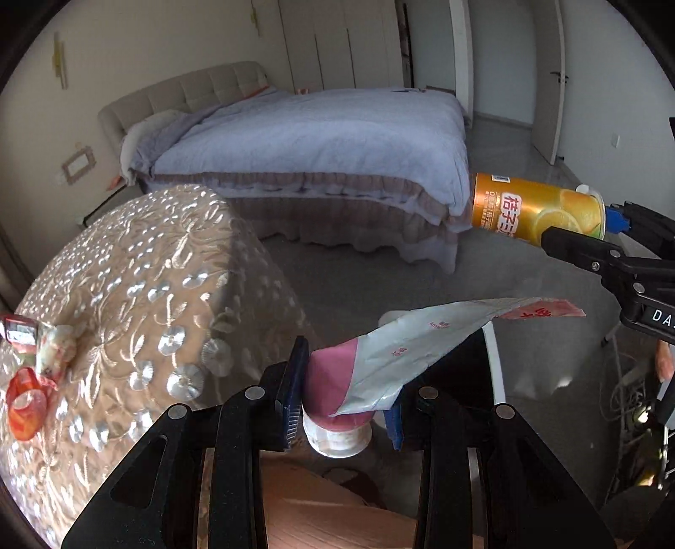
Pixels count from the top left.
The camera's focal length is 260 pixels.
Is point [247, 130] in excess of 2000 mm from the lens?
No
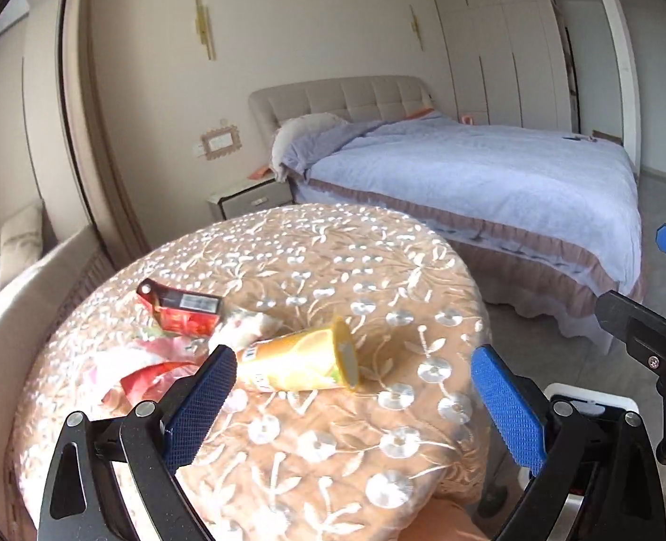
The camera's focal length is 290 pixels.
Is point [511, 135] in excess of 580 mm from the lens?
Yes
